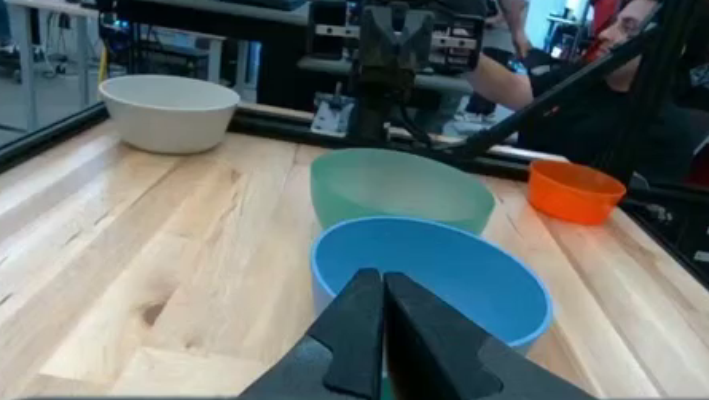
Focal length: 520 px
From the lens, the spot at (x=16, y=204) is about 45.0 centimeters away.
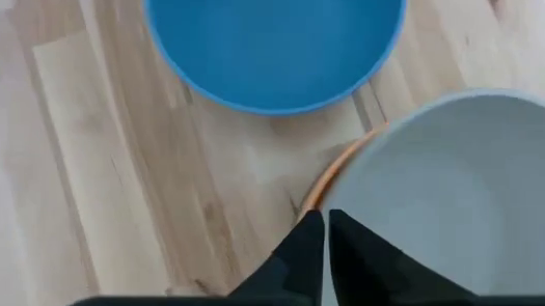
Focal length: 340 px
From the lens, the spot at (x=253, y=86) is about 24.7 centimeters away.
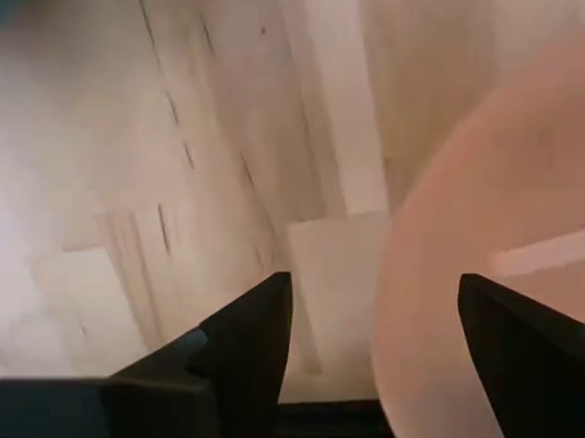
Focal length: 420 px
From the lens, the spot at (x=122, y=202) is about 19.2 centimeters away.
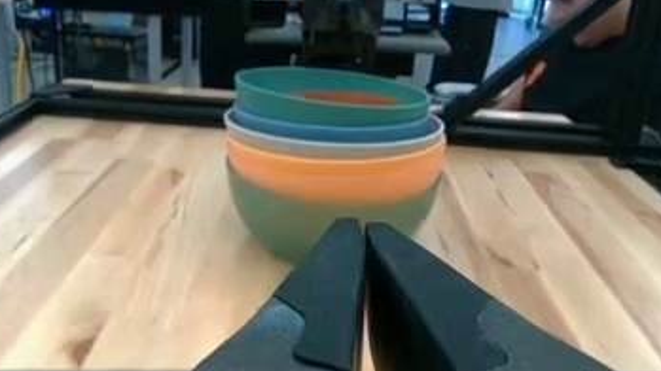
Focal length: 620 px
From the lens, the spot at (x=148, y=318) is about 39.6 centimeters away.
